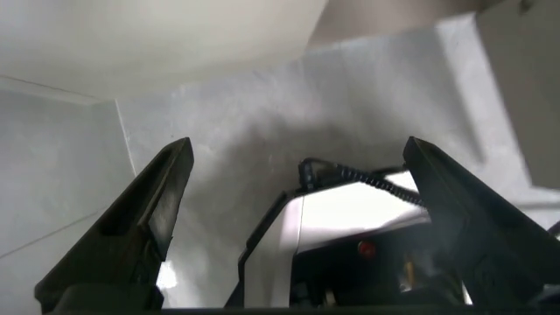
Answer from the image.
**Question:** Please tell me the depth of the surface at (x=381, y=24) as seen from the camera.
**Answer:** around 560 mm

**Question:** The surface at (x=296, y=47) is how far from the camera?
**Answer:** around 509 mm

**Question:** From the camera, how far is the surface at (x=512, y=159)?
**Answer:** around 753 mm

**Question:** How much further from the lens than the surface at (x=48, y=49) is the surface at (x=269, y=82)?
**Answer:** around 431 mm

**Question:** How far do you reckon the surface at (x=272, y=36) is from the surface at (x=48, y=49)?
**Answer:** around 269 mm

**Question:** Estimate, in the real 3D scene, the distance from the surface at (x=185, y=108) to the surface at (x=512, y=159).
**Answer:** around 874 mm

